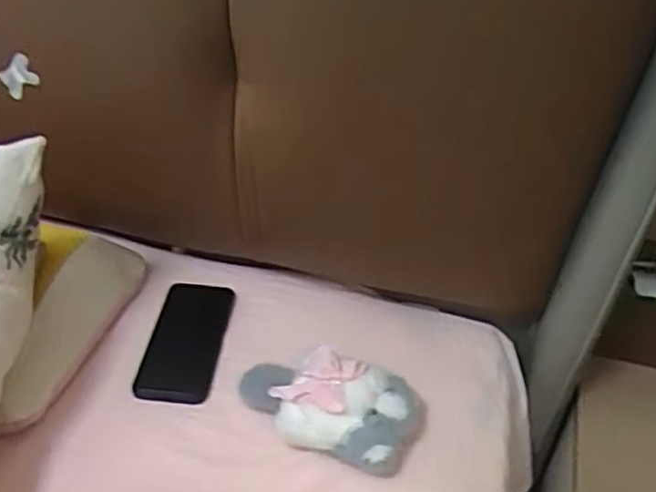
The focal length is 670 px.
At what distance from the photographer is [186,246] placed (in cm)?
84.6

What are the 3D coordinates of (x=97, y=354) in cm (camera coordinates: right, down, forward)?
(-24.0, 11.3, 69.2)

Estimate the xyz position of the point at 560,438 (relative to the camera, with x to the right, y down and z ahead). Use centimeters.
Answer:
(26.8, 22.2, 77.4)

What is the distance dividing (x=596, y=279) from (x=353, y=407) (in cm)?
27.6

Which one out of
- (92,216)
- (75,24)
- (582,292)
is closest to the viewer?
(75,24)

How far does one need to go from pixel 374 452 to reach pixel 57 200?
512 mm

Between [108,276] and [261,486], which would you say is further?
[108,276]

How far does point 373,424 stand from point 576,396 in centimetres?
28.8

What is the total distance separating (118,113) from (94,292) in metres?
0.203

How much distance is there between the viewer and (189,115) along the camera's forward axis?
0.590 metres

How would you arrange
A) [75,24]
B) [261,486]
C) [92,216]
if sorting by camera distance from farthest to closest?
[92,216]
[261,486]
[75,24]

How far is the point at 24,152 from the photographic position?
0.592 meters

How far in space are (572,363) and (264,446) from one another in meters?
0.339

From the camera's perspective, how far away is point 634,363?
82.2cm

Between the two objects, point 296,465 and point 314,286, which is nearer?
point 296,465

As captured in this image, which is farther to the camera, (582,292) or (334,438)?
(582,292)

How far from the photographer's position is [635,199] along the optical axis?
2.062 ft

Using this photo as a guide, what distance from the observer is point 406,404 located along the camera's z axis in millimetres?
640

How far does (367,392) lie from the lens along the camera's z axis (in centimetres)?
63.6

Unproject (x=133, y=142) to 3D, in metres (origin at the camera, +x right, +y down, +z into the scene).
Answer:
(-0.198, -0.105, 0.686)

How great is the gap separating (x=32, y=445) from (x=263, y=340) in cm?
25.6

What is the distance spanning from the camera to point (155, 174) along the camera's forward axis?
0.732 m

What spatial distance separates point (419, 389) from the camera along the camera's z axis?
691mm
